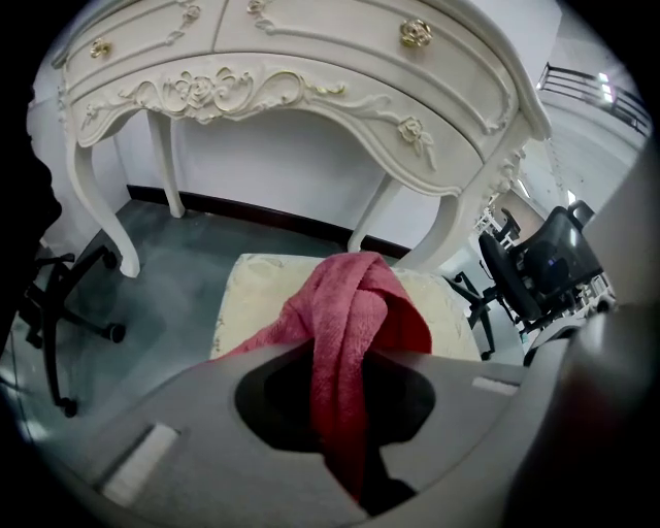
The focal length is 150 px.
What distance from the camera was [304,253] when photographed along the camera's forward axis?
29.59 inches

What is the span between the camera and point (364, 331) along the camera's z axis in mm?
84

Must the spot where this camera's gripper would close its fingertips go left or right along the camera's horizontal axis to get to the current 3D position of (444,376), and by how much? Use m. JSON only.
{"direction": "right", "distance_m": 0.037}

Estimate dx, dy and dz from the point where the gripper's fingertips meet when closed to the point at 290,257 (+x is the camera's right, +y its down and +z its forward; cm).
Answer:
(-5.0, -5.7, 5.6)

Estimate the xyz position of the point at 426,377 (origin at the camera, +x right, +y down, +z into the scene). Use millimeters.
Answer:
(37, 45, 45)

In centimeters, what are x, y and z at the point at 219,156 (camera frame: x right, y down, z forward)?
(-46.1, -43.9, 49.8)

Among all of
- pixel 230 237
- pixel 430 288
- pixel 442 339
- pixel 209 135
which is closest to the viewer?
pixel 442 339

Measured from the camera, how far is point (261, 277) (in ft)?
0.447

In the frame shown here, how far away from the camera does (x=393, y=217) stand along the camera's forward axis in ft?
2.435

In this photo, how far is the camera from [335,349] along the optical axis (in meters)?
0.078

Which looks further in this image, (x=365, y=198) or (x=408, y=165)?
(x=365, y=198)

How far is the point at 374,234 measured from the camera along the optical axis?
2.734 ft

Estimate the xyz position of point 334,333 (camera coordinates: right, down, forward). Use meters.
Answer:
(0.003, 0.041, 0.082)

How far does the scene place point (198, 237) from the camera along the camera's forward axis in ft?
1.961

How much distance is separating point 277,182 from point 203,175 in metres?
0.370

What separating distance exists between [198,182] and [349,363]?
915 millimetres

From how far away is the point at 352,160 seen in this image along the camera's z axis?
548 millimetres

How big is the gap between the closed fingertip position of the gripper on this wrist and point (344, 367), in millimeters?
34

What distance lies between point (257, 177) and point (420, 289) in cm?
71.2

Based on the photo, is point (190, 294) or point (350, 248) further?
point (350, 248)

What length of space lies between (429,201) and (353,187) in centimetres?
39.3

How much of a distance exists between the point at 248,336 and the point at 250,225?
768 millimetres

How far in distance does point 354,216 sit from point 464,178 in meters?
0.582

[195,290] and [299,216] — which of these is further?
[299,216]

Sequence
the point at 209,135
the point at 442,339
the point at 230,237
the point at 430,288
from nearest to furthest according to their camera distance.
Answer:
the point at 442,339
the point at 430,288
the point at 209,135
the point at 230,237

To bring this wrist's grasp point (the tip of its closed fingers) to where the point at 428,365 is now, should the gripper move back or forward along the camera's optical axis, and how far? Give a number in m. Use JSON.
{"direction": "back", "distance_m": 0.056}

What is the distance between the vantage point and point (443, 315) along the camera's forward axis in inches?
7.01
